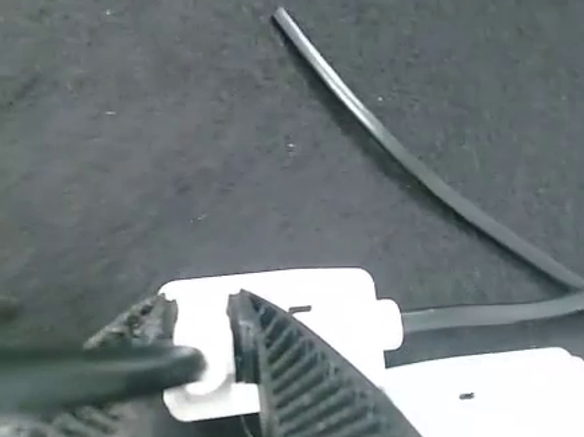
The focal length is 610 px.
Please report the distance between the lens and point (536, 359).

14.6 centimeters

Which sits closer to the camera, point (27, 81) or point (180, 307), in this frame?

point (180, 307)

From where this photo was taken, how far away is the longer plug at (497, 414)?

13.8 centimeters

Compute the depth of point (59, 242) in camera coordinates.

14.5 centimeters

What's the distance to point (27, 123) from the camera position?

15.1 centimeters

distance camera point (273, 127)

17.2 centimeters

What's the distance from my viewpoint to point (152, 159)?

15.8 centimeters

